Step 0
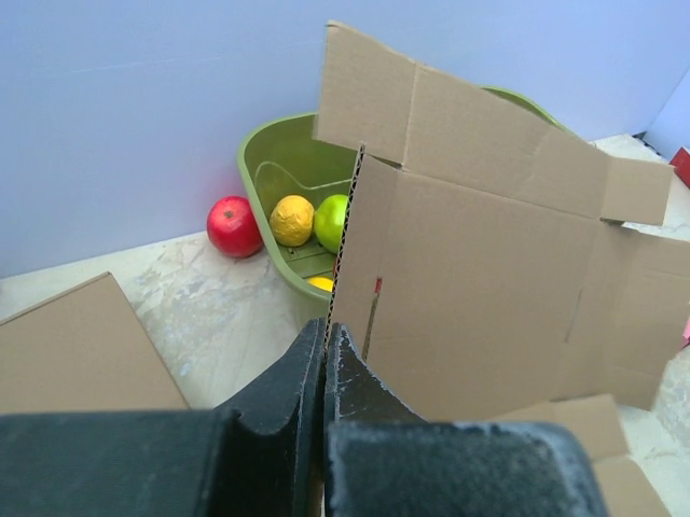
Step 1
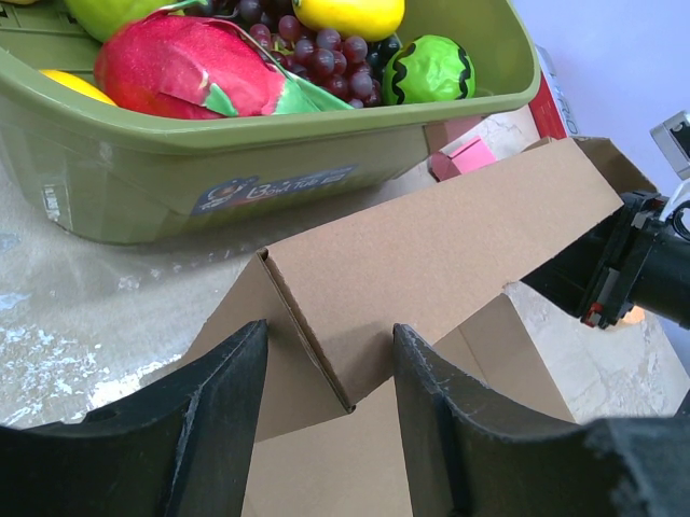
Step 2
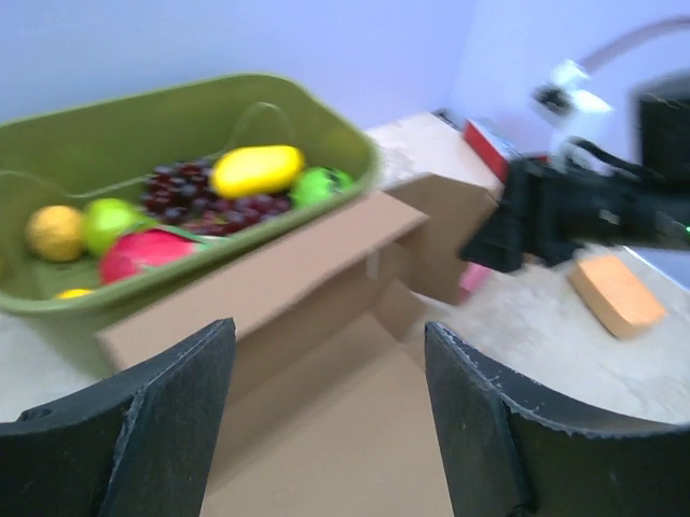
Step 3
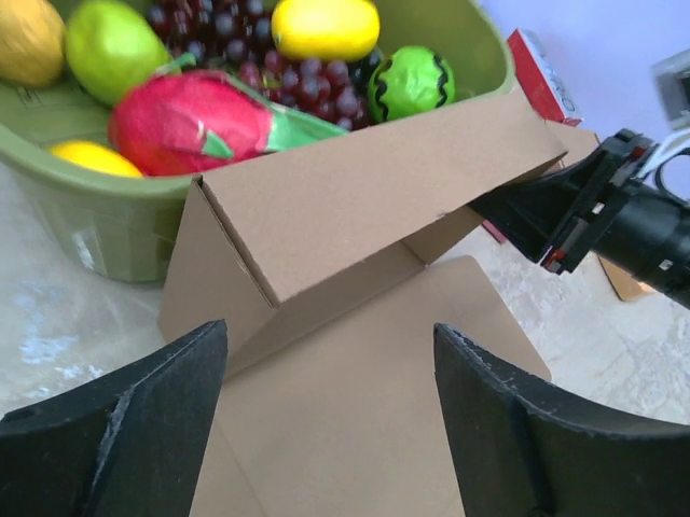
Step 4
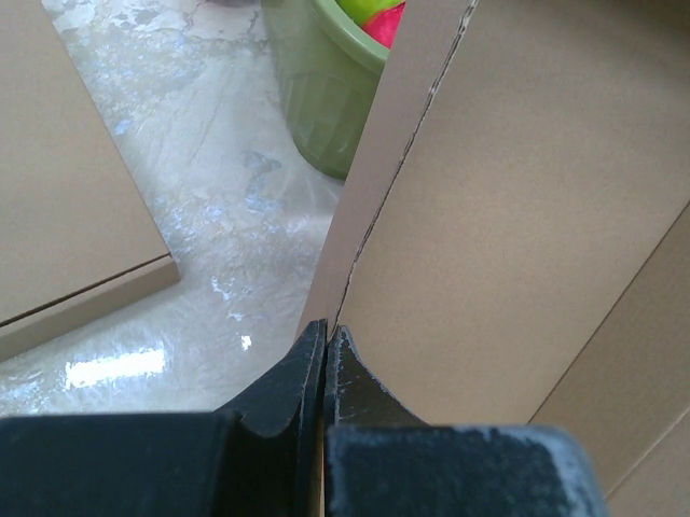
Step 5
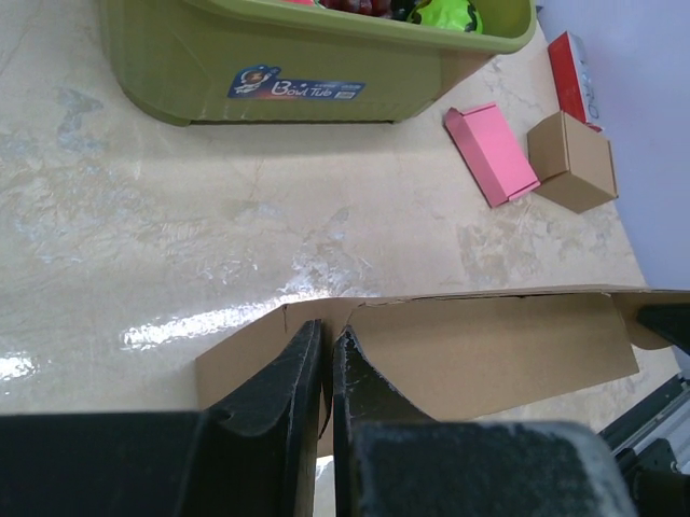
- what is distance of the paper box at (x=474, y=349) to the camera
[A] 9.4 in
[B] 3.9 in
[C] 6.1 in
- A
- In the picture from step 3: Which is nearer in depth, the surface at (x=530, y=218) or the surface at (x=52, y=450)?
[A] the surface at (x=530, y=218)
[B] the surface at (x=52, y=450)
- B
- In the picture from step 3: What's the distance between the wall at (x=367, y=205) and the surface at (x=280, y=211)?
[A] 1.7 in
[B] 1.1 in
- A
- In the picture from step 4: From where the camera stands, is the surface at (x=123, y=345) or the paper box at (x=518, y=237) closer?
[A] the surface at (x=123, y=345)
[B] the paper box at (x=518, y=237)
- B
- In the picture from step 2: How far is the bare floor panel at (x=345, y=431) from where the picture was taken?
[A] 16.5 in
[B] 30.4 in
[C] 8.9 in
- A
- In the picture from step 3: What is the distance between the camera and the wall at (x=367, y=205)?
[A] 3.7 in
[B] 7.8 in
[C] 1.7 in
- B
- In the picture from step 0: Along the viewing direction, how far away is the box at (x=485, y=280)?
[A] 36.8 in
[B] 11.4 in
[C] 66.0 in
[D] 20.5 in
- B
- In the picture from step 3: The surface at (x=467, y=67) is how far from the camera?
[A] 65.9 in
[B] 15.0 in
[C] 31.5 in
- B
